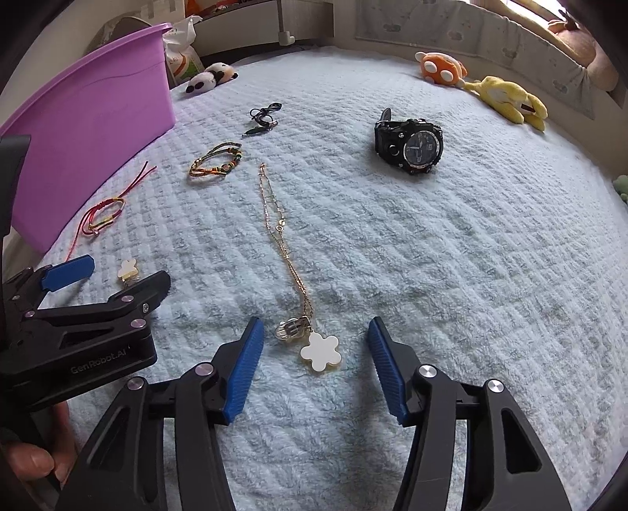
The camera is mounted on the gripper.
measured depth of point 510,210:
167 mm.
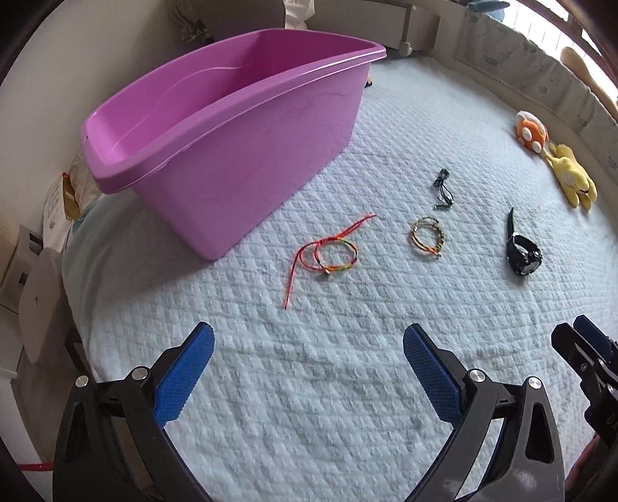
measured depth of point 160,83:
219 mm.
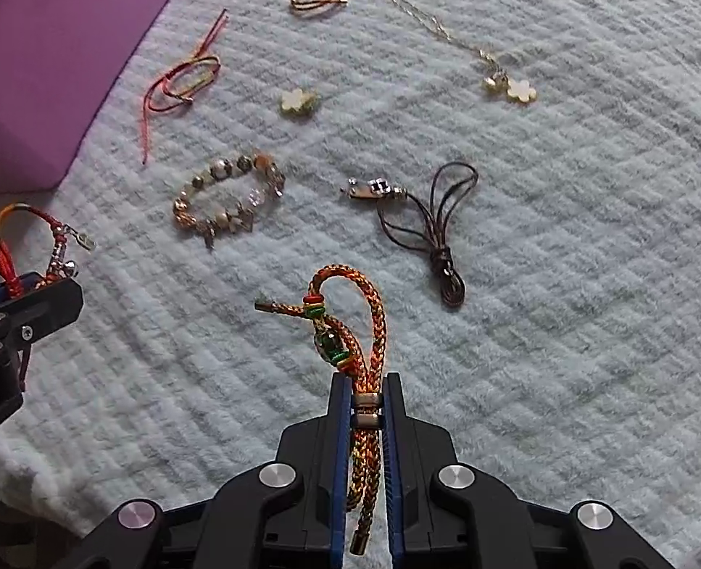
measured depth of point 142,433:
230 mm.
